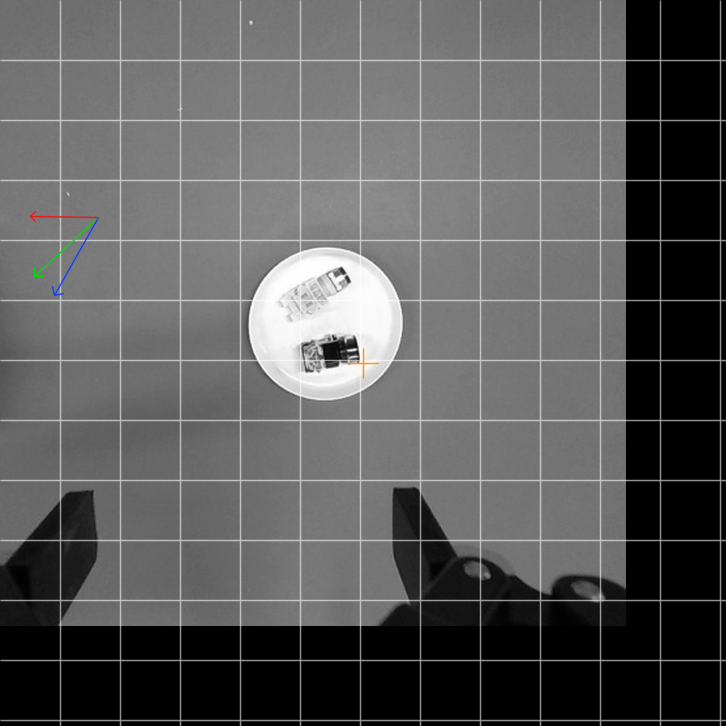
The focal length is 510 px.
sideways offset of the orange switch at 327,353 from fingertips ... Right: 75 millimetres
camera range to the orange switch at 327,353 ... 598 millimetres
